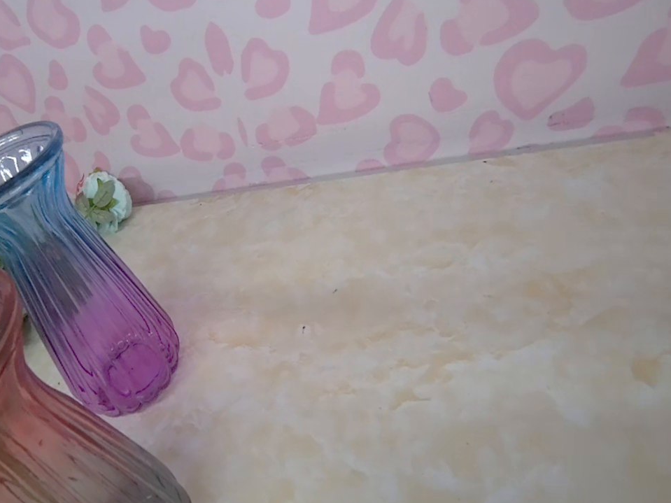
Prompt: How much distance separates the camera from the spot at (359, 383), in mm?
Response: roughly 373 mm

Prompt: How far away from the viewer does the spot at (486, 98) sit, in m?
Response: roughly 0.550 m

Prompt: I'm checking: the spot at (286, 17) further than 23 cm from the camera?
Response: yes

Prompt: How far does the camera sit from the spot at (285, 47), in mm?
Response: roughly 524 mm

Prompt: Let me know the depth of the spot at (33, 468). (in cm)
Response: roughly 17.9 cm

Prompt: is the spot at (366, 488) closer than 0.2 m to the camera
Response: no

